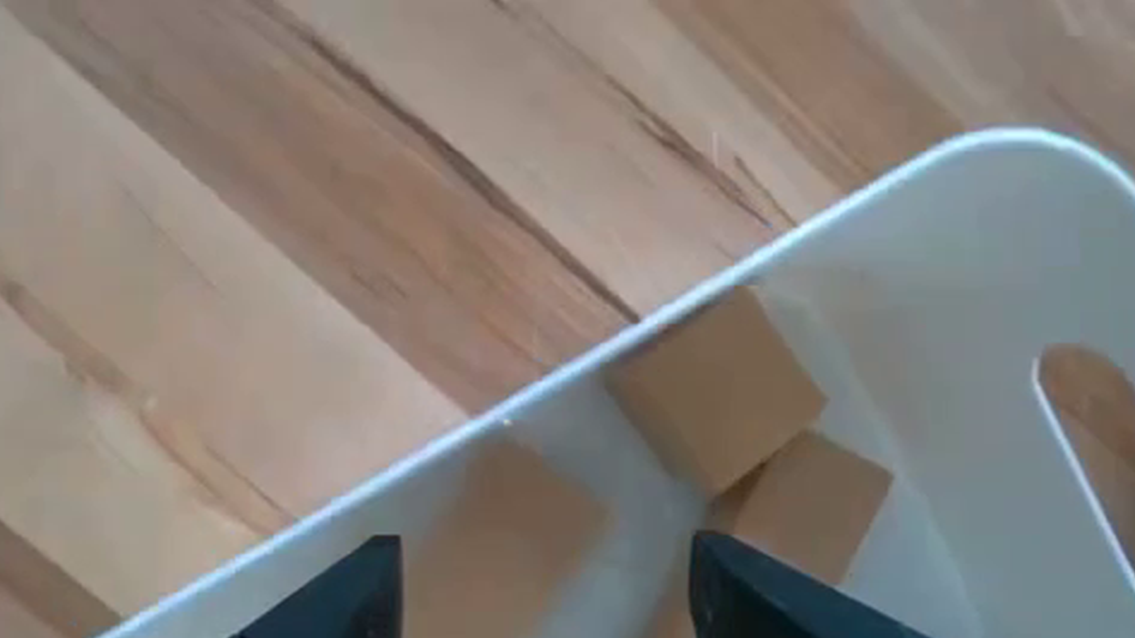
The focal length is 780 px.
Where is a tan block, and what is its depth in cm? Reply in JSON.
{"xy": [718, 394], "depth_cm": 16.7}
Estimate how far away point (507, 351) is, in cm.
18.4
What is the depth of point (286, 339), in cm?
18.0
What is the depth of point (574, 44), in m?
0.181
